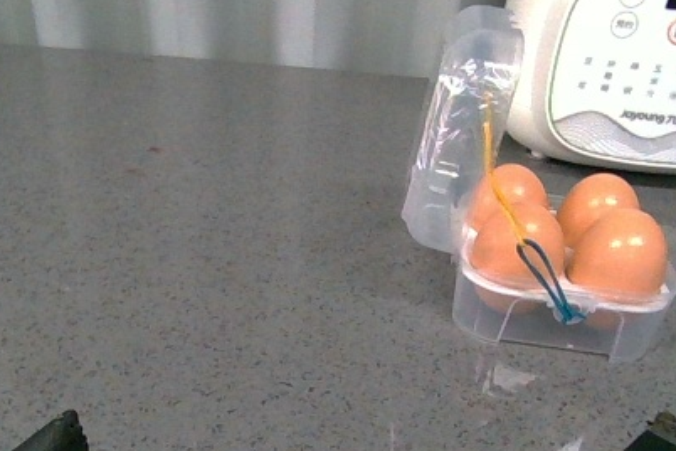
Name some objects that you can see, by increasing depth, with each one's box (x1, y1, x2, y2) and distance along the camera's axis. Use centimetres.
orange egg: [567, 207, 668, 301], 29.7 cm
orange egg: [467, 202, 565, 289], 30.9 cm
orange egg: [467, 163, 548, 229], 33.5 cm
orange egg: [557, 173, 639, 247], 33.5 cm

